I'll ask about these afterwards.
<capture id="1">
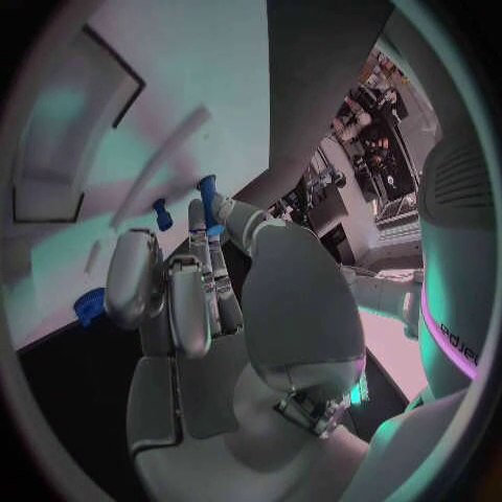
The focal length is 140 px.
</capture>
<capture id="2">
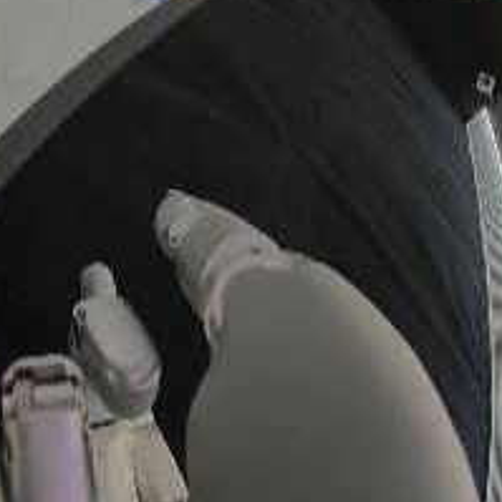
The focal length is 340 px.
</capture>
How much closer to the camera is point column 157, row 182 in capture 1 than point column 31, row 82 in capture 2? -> 12 centimeters
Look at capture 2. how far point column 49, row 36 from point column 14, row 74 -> about 3 centimeters
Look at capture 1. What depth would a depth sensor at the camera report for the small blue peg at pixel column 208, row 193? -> about 12 centimeters
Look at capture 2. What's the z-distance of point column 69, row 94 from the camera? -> about 31 centimeters
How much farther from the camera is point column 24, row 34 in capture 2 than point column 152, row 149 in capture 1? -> 11 centimeters
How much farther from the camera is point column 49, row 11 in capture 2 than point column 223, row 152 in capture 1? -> 7 centimeters
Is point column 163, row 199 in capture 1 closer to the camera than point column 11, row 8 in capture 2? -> yep
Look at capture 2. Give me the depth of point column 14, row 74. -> about 19 centimeters
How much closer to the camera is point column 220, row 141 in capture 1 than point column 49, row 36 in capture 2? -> 10 centimeters
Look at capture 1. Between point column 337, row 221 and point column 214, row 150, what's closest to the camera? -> point column 214, row 150
